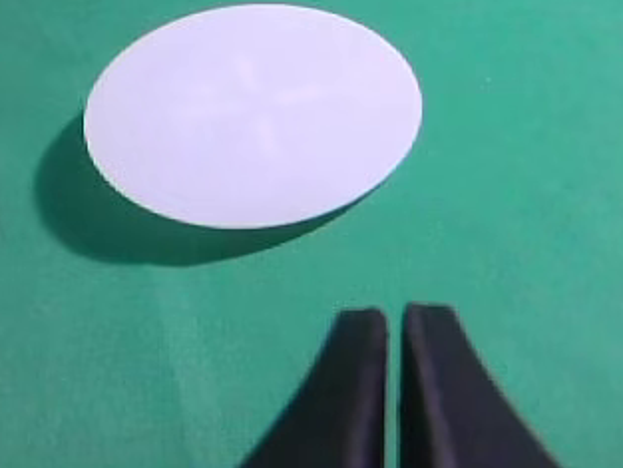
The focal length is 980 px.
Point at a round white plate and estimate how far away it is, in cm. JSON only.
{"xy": [245, 116], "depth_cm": 34.6}
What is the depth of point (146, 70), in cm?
36.5
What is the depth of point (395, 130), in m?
0.335
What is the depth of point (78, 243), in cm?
31.8
